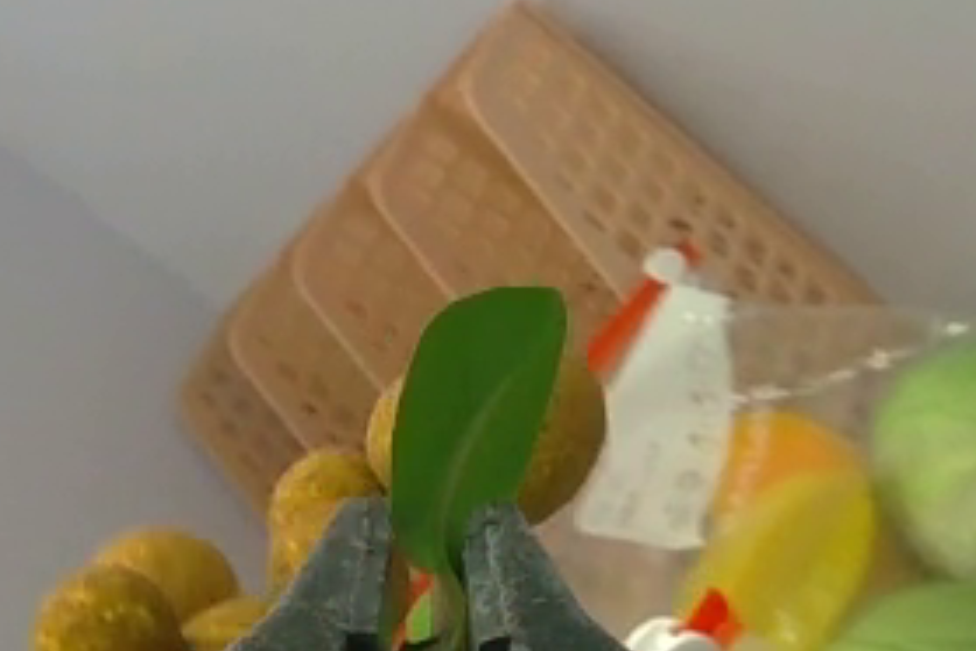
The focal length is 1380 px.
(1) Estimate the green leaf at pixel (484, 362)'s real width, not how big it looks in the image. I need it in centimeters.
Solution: 1.5 centimeters
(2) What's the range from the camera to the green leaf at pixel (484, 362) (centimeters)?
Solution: 15.6 centimeters
